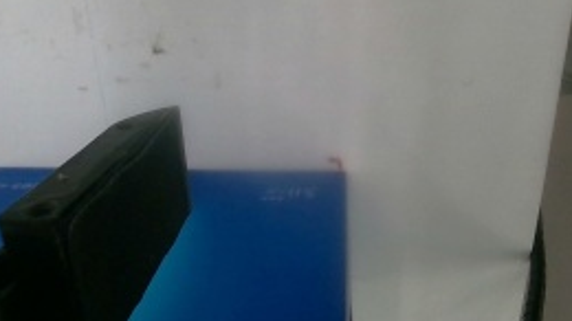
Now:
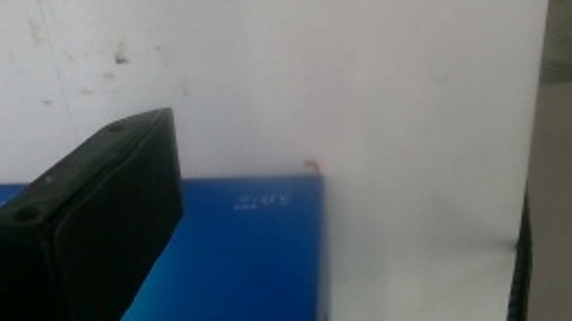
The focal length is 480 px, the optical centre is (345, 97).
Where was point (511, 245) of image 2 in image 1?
[525, 255]
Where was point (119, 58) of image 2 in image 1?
[156, 48]
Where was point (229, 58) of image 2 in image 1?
[263, 53]
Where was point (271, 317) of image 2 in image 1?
[303, 301]
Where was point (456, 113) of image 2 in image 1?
[479, 116]
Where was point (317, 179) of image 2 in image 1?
[340, 176]
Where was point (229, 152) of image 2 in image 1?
[256, 146]
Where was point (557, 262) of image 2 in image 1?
[558, 282]
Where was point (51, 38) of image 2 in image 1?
[92, 26]
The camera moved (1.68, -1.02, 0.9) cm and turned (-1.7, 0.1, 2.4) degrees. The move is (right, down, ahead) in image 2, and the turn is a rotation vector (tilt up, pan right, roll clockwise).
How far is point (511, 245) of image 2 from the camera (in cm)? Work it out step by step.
Same point in image 1: (525, 255)
Lens distortion: small
With the camera's turn undone = (525, 255) rotated by (1.7, -0.1, -2.4) degrees = (529, 232)
Disparity in x = 529 - 511 = 18 px
Pixels from centre = 529 - 345 = 184 px
Depth = (focal length × move right - pixels from centre × move ahead) / disparity = (480 × 1.68 - 184 × 0.9) / 18 = (806.4 - 165.6) / 18 = 640.8 / 18 = 35.6 cm
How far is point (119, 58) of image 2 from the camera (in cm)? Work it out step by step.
Same point in image 1: (156, 48)
Lens distortion: small
With the camera's turn undone = (156, 48) rotated by (1.7, -0.1, -2.4) degrees = (152, 42)
Disparity in x = 152 - 119 = 33 px
Pixels from centre = 152 - 345 = -193 px
Depth = (focal length × move right - pixels from centre × move ahead) / disparity = (480 × 1.68 - (-193) × 0.9) / 33 = (806.4 - (-173.7)) / 33 = 980.1 / 33 = 29.7 cm
